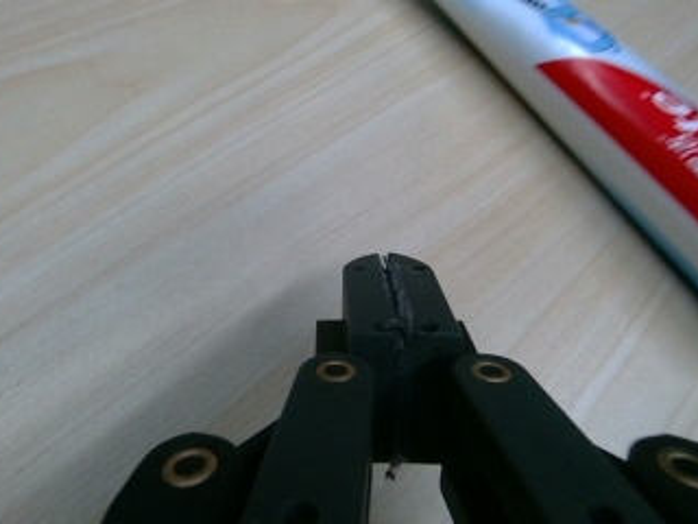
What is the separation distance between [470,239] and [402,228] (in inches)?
0.87

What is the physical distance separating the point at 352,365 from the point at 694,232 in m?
0.126

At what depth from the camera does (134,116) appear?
14.2 cm

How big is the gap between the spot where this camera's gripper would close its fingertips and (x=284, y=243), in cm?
3.7

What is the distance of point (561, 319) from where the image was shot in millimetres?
143

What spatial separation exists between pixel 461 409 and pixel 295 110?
0.386 ft

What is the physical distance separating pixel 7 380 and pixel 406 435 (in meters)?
0.093

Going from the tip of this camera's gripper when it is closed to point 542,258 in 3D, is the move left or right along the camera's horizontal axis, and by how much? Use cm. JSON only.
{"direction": "right", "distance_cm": 5.3}

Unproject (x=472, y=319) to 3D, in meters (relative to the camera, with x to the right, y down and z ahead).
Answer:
(0.036, 0.017, 0.137)

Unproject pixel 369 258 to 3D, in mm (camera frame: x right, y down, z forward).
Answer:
(5, -1, 107)

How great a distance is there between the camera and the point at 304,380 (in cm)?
6.8

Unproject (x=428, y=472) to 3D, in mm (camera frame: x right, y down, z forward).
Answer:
(17, 44, 99)

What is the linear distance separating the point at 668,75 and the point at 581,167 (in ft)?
0.253

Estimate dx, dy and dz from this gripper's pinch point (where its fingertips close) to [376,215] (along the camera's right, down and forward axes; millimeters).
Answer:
(0, -22, 32)

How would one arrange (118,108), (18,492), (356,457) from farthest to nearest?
1. (118,108)
2. (18,492)
3. (356,457)

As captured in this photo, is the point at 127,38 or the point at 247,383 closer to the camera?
the point at 247,383

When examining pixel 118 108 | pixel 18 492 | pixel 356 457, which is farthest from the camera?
pixel 118 108

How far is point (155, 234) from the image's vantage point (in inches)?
5.08

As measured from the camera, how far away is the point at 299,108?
15.6 centimetres

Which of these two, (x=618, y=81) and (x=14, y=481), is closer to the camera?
(x=14, y=481)

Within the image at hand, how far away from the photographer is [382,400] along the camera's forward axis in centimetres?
7.9

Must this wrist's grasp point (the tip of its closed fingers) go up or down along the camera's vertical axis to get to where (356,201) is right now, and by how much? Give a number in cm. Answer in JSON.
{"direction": "up", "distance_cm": 2.6}

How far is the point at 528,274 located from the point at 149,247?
0.112m

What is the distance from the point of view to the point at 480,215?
15.3 cm

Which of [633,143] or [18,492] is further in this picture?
[633,143]

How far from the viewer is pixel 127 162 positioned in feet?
0.446

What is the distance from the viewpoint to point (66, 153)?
0.437 feet
